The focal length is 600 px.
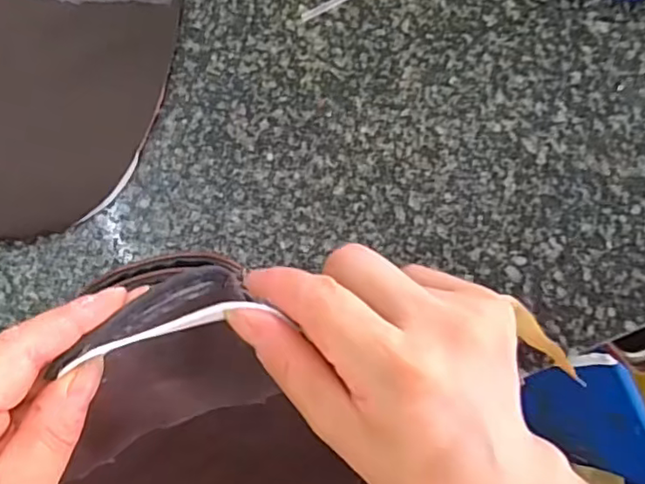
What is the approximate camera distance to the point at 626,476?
72.7 cm

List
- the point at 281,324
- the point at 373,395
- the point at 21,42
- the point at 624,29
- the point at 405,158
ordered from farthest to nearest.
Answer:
the point at 624,29 → the point at 405,158 → the point at 21,42 → the point at 281,324 → the point at 373,395

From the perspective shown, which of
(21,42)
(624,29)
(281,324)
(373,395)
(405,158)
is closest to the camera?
(373,395)

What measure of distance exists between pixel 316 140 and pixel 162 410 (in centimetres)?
16.6

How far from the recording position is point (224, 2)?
33.3cm

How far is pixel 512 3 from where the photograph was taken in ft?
1.208

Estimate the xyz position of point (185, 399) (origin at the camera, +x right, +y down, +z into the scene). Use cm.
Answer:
(-5.9, 6.8, 25.1)

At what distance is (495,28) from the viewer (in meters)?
0.364

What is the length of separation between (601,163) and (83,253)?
28.9 cm

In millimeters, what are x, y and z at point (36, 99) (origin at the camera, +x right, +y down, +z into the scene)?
(-149, -74, 292)

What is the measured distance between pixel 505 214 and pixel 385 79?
9.9cm

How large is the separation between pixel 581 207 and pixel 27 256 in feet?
0.988

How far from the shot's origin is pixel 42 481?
7.46 inches

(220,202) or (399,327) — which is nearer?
(399,327)

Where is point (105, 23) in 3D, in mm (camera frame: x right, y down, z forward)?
(-116, -116, 304)

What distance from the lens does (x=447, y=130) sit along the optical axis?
349mm

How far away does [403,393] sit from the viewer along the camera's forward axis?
19.3 centimetres

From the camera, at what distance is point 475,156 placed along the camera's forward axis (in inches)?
13.76

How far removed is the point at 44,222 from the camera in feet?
0.967

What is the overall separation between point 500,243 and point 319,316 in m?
0.170

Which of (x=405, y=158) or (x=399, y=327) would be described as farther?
(x=405, y=158)

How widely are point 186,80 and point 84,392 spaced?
0.607 feet

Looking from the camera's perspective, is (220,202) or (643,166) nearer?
(220,202)
